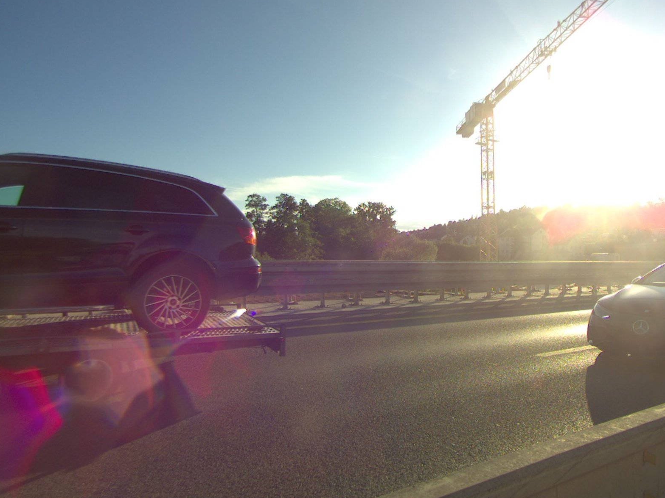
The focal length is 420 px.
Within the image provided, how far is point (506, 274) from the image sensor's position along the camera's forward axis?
13406mm

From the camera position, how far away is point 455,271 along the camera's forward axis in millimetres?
12428

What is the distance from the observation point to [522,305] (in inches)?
435

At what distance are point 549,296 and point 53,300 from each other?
13829 mm

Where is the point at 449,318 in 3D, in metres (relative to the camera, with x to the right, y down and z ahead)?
(2.55, 1.46, 8.92)

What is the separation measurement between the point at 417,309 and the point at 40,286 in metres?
7.92

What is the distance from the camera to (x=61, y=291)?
4.05 m

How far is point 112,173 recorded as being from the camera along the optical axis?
436cm

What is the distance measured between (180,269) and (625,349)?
660cm

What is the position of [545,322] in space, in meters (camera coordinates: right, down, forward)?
(4.48, 1.49, 8.50)

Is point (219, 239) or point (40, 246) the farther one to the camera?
point (219, 239)

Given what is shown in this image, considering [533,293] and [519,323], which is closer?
[519,323]

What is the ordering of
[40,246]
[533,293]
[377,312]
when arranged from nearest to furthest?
[40,246] < [377,312] < [533,293]

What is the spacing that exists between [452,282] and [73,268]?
1029 cm

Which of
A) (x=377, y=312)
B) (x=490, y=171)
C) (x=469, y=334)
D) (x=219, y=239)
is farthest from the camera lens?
(x=490, y=171)

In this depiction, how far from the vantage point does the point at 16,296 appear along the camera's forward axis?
3877mm

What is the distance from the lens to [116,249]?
414 centimetres

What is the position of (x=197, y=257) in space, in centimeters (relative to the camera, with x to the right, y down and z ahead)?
(-142, 9, 454)

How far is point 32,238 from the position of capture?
3.94 m

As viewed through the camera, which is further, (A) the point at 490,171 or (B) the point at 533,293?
(A) the point at 490,171

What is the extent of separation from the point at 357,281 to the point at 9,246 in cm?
794

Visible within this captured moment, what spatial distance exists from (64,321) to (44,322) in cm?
28

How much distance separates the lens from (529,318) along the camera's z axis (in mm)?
8904
